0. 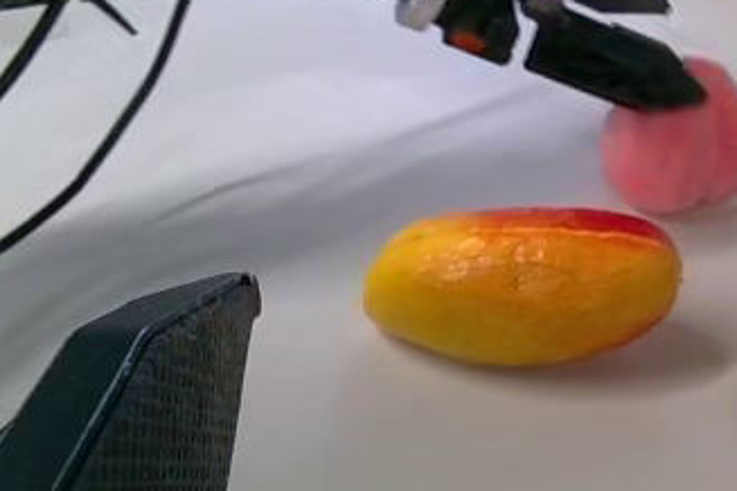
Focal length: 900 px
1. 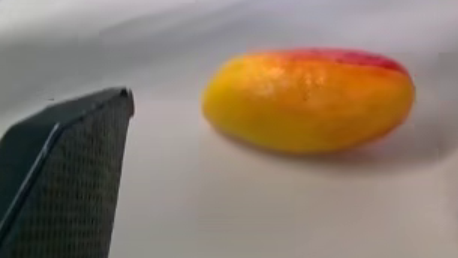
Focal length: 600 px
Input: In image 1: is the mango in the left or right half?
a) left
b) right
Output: b
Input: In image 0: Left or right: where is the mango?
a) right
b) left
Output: a
